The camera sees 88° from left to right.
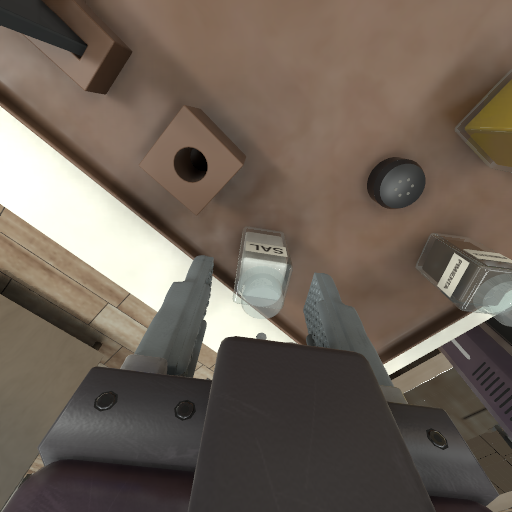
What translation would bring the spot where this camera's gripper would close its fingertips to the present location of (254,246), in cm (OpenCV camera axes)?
(-0.4, -2.3, 0.8)

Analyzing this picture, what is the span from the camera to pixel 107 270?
0.221 metres

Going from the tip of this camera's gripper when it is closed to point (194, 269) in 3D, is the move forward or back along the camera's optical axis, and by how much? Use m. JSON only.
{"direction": "back", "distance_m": 0.024}

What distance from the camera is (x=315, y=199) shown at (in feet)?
0.620

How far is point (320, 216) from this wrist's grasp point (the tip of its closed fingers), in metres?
0.074

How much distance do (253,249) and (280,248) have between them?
19mm

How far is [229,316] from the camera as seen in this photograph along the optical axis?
0.242 m

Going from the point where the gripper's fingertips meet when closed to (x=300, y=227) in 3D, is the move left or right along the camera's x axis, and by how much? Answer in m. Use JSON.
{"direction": "right", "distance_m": 0.030}

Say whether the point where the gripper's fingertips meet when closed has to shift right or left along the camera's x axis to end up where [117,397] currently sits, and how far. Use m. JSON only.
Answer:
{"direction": "left", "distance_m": 0.035}

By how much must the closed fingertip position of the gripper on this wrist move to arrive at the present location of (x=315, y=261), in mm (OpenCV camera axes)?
(45, -13, 54)

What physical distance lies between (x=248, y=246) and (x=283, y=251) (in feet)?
0.072

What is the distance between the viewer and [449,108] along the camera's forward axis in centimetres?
16.3

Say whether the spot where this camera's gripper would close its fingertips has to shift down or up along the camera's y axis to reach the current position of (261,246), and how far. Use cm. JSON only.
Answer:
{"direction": "up", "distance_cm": 2.3}

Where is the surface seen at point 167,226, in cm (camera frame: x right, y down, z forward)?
(-6.5, -2.2, 19.6)

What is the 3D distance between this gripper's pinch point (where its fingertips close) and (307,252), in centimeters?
6.6

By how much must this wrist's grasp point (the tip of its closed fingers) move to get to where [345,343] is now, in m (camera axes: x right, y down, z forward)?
(0.032, 0.017, -0.053)

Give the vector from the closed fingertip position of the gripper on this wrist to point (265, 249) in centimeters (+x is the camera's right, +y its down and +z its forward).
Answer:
(0.3, -2.1, 0.6)

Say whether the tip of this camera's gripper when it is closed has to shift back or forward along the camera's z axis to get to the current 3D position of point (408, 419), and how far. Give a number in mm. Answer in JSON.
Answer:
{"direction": "back", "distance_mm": 89}

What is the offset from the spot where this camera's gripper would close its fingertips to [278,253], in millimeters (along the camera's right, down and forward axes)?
(11, -18, 4)
